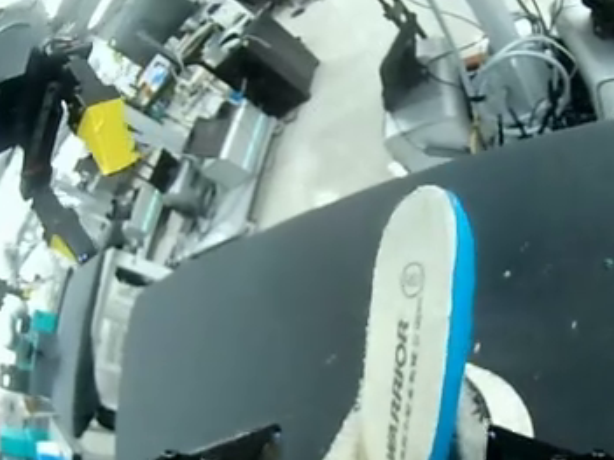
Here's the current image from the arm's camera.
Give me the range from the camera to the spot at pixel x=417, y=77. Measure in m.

Roughly 0.970m.

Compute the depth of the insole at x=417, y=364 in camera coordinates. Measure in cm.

Its depth is about 7.5cm.

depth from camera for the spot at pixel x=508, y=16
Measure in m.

0.721m, roughly.

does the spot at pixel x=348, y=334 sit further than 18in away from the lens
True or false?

false

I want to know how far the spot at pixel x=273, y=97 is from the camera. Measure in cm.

About 212.1cm.

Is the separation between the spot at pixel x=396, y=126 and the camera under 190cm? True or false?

true

